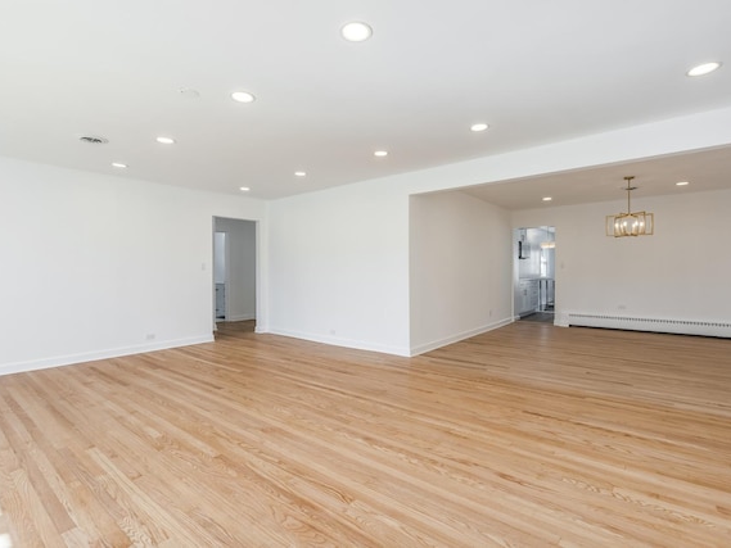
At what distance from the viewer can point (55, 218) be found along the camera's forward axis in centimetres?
500

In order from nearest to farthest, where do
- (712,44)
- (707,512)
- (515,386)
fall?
(707,512) → (712,44) → (515,386)

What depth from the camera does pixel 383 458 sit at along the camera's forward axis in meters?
2.45

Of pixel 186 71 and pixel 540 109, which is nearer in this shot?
pixel 186 71

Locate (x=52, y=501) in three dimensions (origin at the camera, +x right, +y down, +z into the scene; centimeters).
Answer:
(-165, 120, 205)

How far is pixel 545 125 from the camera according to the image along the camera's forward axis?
11.2ft

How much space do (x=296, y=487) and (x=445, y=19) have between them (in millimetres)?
2682

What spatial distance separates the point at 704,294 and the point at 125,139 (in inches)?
360

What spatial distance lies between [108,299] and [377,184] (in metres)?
4.13

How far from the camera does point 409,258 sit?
5.23 meters

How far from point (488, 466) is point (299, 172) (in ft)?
13.7

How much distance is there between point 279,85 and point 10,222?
4.18m

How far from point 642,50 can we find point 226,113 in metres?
3.01

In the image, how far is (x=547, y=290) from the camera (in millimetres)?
12077

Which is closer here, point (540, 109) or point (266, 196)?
point (540, 109)

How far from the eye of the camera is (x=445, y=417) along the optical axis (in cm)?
313

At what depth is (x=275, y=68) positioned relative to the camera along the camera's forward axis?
251 centimetres

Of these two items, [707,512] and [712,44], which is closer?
[707,512]

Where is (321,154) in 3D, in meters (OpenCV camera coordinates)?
(-0.49, -1.37, 4.36)

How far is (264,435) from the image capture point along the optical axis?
2.82 metres

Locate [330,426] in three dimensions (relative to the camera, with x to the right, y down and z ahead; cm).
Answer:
(-27, 120, 298)

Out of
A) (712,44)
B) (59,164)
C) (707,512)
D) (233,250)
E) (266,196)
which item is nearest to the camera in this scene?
(707,512)

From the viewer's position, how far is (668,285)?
7.00 metres
